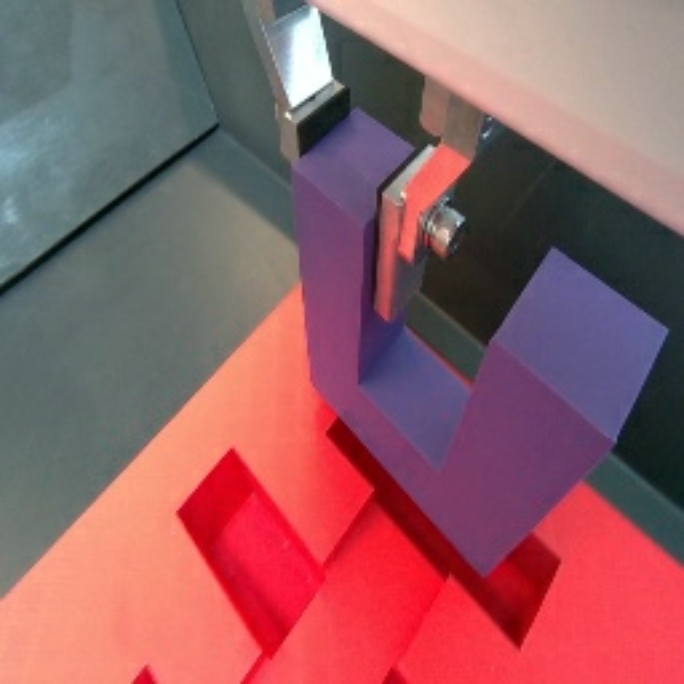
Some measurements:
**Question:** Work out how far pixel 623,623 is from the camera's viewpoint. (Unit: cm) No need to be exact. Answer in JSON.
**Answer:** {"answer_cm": 16}

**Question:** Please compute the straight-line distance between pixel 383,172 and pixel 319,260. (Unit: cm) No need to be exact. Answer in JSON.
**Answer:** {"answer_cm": 3}

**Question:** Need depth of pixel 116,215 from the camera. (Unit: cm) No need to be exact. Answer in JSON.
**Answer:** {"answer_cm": 37}

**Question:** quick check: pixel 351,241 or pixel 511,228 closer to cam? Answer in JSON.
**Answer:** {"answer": "pixel 351,241"}

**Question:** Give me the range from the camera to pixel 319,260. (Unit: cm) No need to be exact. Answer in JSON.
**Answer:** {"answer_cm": 15}

